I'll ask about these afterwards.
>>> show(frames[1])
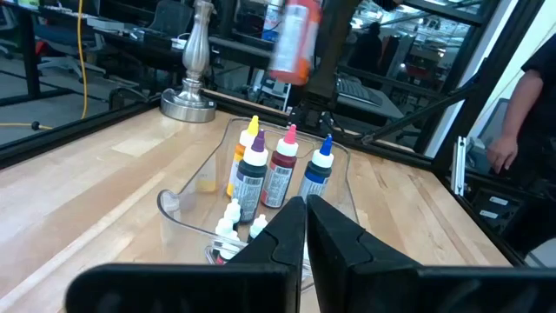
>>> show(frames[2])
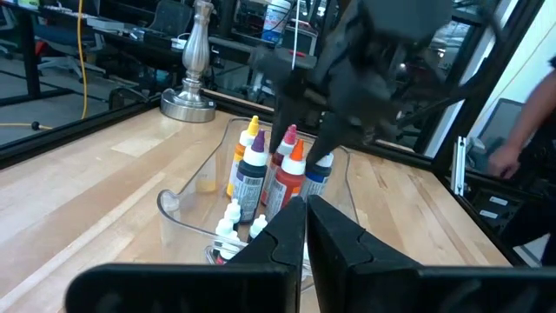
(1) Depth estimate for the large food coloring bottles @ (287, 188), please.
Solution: 13.6 inches
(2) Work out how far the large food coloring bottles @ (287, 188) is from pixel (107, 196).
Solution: 8.7 inches
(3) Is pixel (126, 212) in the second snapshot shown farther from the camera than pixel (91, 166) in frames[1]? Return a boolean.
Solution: false
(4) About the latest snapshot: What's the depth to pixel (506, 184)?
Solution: 24.9 inches
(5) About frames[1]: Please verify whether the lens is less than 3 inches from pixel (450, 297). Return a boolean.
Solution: true
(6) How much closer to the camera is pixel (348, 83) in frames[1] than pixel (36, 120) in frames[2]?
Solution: 35.4 inches
